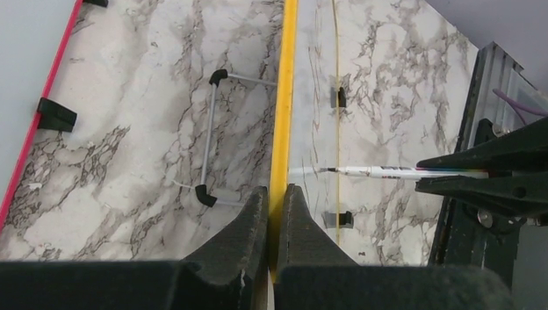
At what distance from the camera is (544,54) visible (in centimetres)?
70.0

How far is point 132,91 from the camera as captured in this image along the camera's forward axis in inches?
15.23

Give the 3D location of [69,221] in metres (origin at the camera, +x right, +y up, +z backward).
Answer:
(-0.168, -0.055, -0.324)

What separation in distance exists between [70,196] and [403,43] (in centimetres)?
52.8

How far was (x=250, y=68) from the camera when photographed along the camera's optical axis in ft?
1.508

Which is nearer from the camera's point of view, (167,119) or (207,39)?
(167,119)

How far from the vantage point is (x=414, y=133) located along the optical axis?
0.547 meters

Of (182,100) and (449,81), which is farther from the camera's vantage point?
(449,81)

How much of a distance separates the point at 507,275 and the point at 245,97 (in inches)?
17.31

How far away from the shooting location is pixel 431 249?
18.92 inches

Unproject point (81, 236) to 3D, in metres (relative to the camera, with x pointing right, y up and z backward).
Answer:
(-0.159, -0.067, -0.324)

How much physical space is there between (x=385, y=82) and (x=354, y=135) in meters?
0.123

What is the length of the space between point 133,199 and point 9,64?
142mm

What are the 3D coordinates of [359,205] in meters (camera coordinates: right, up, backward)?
(0.105, -0.061, -0.457)

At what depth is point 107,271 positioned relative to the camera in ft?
0.114

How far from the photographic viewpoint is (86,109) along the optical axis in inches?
14.23

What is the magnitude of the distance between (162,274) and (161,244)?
33.3 centimetres

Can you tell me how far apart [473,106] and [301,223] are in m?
0.631

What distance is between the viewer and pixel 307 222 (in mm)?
103

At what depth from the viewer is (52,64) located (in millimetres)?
331

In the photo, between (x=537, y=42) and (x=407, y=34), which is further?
(x=537, y=42)

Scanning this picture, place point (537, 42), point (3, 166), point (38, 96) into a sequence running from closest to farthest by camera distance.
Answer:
point (3, 166)
point (38, 96)
point (537, 42)

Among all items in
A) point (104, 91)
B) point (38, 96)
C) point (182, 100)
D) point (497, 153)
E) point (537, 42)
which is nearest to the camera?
point (497, 153)
